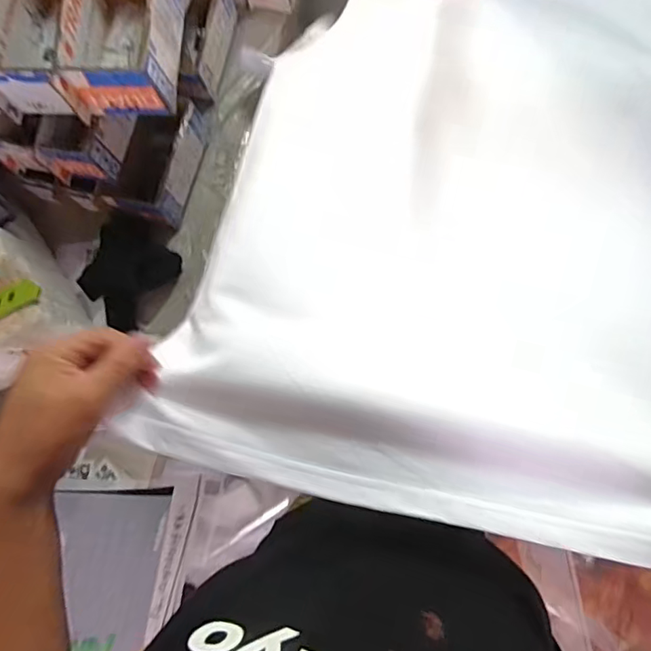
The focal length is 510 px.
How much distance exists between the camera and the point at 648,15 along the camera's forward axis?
1.753 feet

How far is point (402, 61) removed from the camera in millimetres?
564

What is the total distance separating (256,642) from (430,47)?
58.1 cm

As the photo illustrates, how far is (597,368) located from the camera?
0.456 m

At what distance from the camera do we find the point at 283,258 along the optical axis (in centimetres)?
47.4

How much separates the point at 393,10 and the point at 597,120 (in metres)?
0.277

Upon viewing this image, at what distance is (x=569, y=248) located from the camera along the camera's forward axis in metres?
0.502

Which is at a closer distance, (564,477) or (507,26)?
(564,477)

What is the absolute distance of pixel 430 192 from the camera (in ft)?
1.685

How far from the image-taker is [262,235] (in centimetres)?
48.5

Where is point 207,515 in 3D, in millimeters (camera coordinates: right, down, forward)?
(-207, 343, 984)

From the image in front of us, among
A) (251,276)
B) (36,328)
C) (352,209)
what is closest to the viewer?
(251,276)

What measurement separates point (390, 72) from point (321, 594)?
1.684 feet

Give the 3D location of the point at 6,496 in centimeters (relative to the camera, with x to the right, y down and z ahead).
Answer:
(-20.1, 10.7, 35.7)

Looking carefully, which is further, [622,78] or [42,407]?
[622,78]

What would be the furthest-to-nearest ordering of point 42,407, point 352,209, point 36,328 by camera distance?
1. point 36,328
2. point 352,209
3. point 42,407

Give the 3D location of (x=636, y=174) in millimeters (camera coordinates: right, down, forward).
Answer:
(328, -159, 500)

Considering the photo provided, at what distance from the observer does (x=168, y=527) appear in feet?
2.294

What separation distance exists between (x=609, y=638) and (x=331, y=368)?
1.239m

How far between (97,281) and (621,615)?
1372 mm

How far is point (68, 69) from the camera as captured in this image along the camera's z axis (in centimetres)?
53.0

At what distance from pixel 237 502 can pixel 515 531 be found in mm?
697

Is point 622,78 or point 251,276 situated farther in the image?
point 622,78
